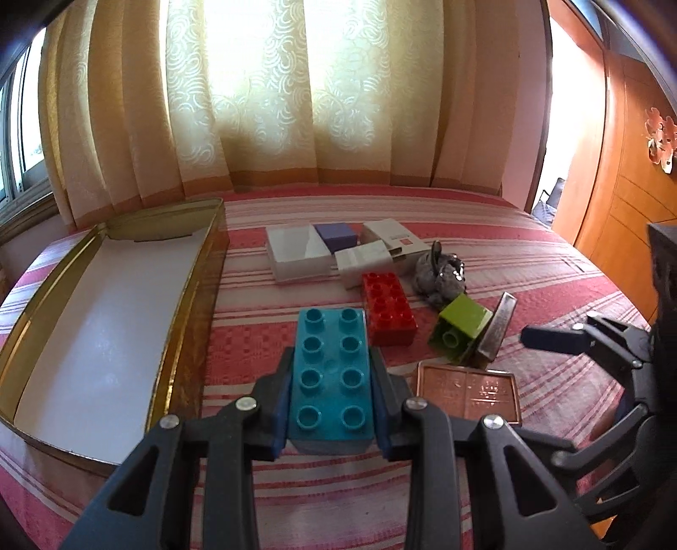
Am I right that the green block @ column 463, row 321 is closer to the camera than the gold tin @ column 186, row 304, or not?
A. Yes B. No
B
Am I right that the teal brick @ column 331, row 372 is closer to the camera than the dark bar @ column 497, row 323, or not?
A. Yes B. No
A
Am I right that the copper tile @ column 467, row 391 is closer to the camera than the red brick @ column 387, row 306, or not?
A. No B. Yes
B
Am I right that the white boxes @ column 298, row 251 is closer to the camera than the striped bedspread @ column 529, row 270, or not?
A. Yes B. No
A
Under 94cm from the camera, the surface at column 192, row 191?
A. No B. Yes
B
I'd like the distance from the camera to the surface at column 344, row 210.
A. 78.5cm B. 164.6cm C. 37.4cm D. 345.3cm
C
